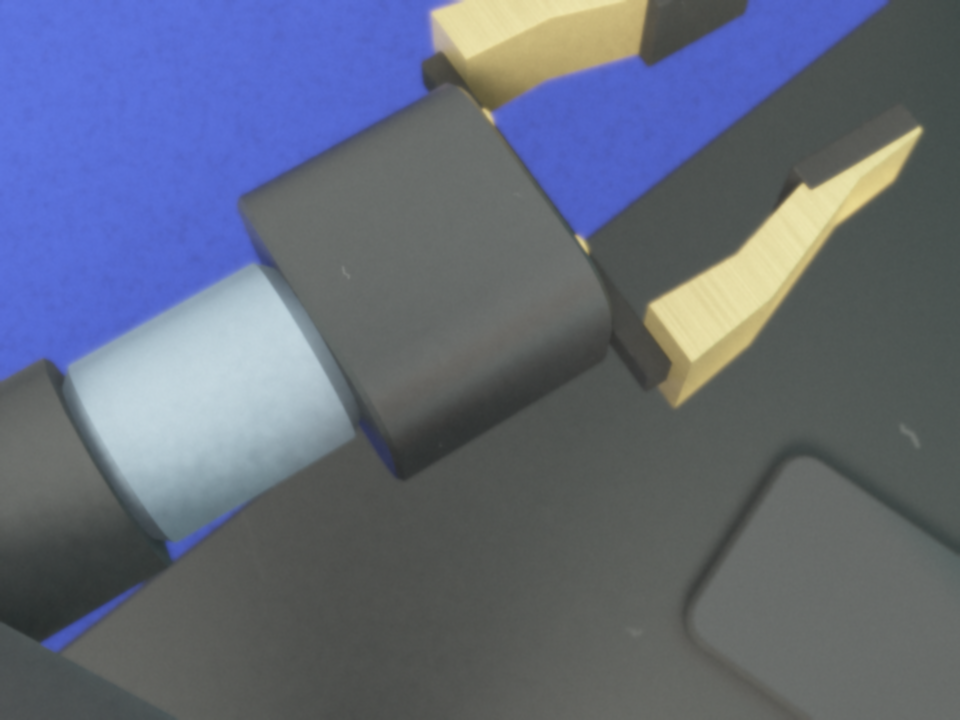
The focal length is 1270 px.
Which is closer: point 604,135, point 798,401?
A) point 798,401 B) point 604,135

A)

Point 929,587 or point 100,397: which one is farther away from the camera?
A) point 929,587 B) point 100,397

A)

which one closer to camera, point 578,77 or point 53,688?
A) point 53,688 B) point 578,77

A)

What's the depth to point 5,286?
A) 621 millimeters B) 1218 millimeters

B)

